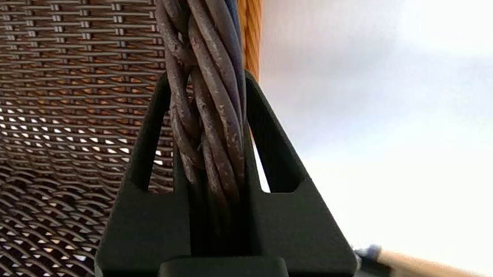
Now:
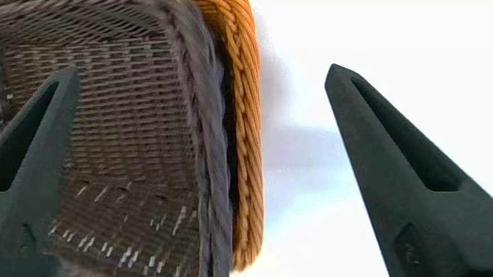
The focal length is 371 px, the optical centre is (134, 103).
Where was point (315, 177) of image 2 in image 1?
[276, 74]
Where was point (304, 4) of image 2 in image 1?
out of view
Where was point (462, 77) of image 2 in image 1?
out of view
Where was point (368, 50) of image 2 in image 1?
out of view
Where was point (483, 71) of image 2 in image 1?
out of view
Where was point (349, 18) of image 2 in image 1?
out of view
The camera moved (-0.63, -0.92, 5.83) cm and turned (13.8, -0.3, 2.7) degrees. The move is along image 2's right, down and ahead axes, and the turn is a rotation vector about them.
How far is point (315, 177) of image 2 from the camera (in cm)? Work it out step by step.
Same point in image 1: (276, 74)
Lens distortion: too large to triangulate
Depth ≈ 28.2 cm
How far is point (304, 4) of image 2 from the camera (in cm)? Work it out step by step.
Same point in image 1: out of view, so can't triangulate
Depth ≈ 26.3 cm
